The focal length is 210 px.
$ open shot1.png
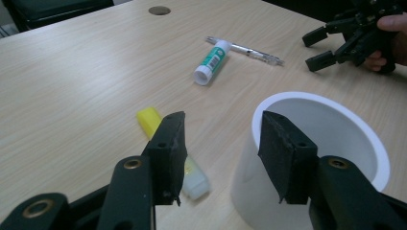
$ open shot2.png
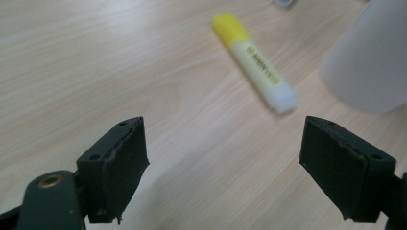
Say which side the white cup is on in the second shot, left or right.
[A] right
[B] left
A
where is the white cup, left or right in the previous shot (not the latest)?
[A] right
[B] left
A
